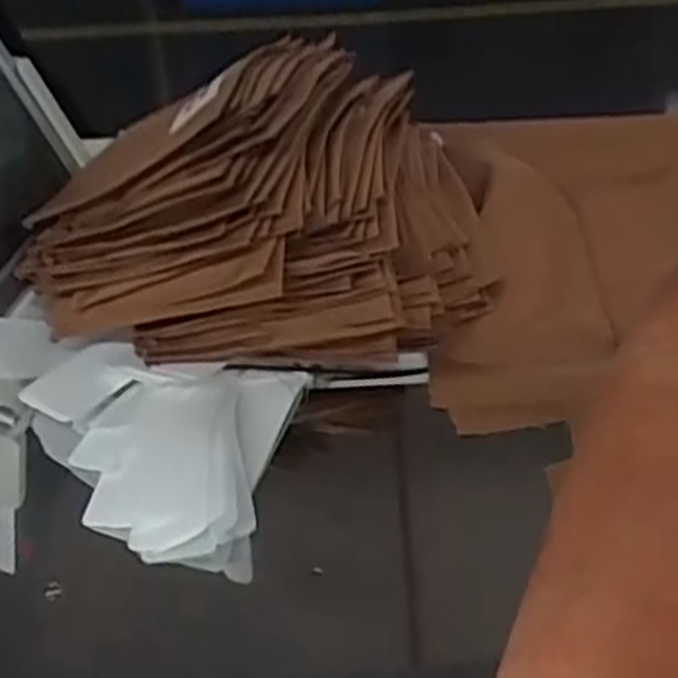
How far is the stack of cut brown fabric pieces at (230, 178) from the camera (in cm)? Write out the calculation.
Edge pixels: (18, 269), (493, 272)
Actual size ≈ 28.2 cm
Size in pixels = √((493 - 18)² + (272 - 269)²) = 475 px
Focal length ≈ 910 px
Depth = focal length · actual size / size in pixels = 910 · 28.2 / 475 = 54.0 cm
